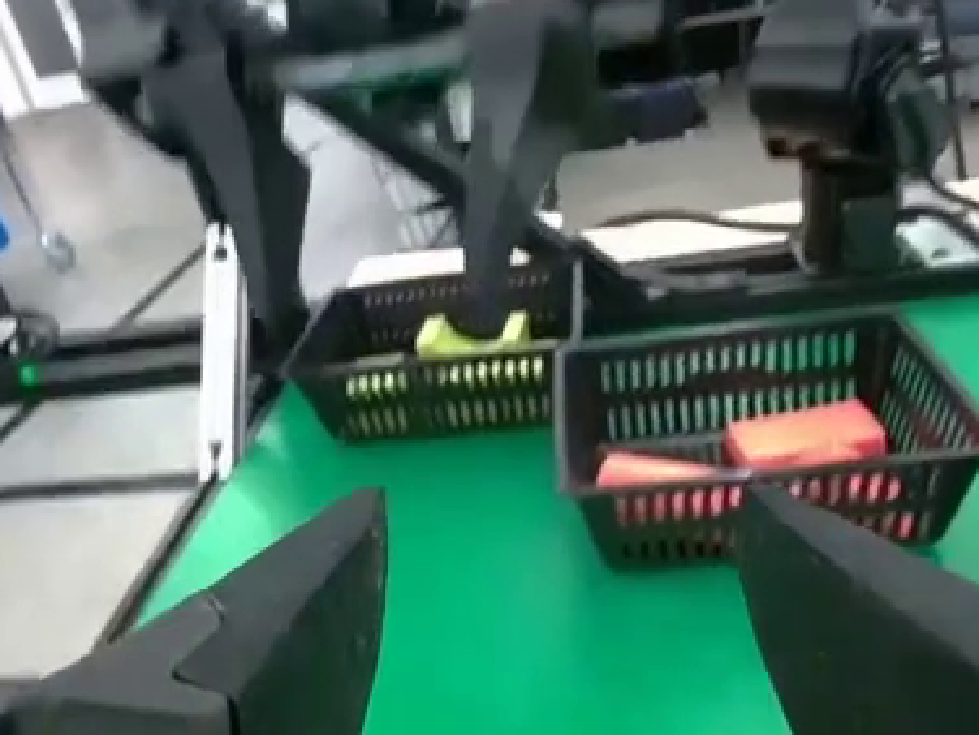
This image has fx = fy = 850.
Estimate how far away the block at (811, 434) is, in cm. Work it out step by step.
Physical span ≈ 6.3 cm
Endpoints: (727, 447), (882, 425)
Apparent span = sqrt((882 - 727)^2 + (447 - 425)^2) = 157 px
Depth = focal length * physical span / apparent span = 850 * 6.3 / 157 = 34.1 cm
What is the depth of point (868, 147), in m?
0.436
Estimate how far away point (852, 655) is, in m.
0.078
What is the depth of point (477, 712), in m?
0.282
